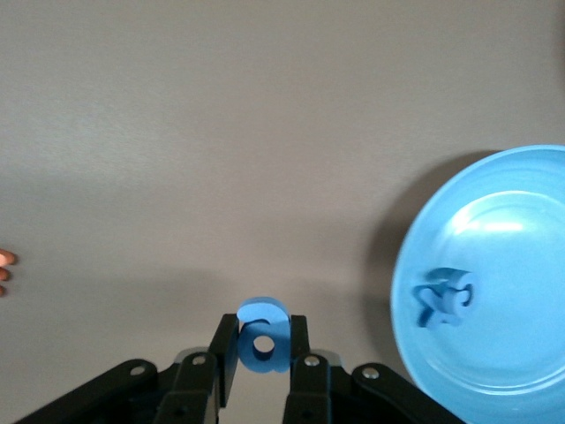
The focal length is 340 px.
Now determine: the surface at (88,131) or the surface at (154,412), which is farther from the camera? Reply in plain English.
Between the surface at (154,412) and the surface at (88,131), the one that lies farther from the camera is the surface at (88,131).

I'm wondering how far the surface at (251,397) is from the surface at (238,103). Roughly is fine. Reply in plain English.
From the surface at (238,103) to the surface at (251,397) it is 8 inches.

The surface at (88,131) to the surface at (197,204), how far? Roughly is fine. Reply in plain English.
In the real scene, the surface at (88,131) and the surface at (197,204) are separated by 3 inches, point to point.

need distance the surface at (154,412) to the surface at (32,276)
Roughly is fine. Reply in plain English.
The straight-line distance between the surface at (154,412) and the surface at (32,276) is 7 inches.

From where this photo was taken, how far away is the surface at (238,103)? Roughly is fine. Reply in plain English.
The image puts the surface at (238,103) at a depth of 9 inches.

